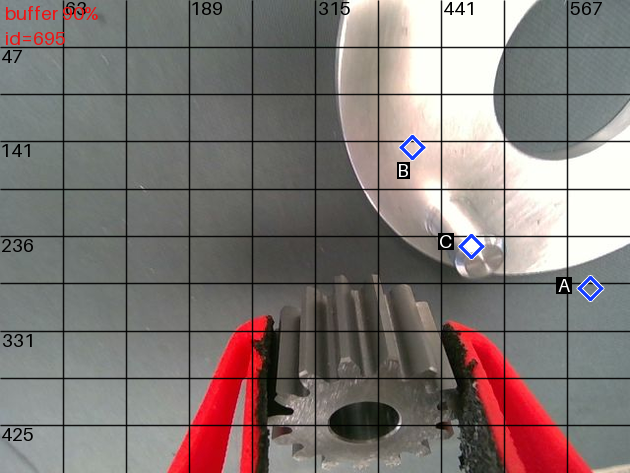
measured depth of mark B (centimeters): 11
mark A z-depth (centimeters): 16
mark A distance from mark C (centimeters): 9
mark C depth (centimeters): 10
